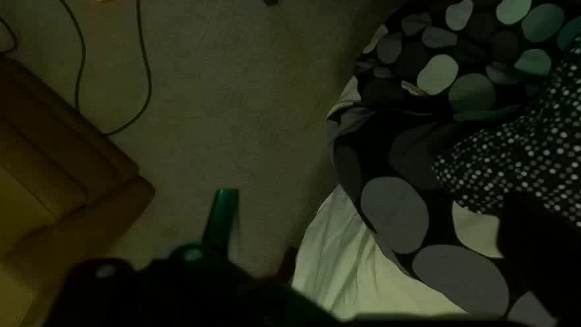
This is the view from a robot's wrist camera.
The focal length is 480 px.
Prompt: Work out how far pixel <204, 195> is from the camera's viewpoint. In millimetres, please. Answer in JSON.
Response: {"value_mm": 1259}

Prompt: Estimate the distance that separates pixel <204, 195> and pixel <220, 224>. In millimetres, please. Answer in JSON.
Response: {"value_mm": 1145}

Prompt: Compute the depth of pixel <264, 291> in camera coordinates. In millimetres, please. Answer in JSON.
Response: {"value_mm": 96}

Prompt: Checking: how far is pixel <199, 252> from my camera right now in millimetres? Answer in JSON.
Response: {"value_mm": 116}

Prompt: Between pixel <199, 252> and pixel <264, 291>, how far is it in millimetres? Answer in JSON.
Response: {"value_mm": 27}

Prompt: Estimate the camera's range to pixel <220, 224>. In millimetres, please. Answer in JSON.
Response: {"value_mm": 134}

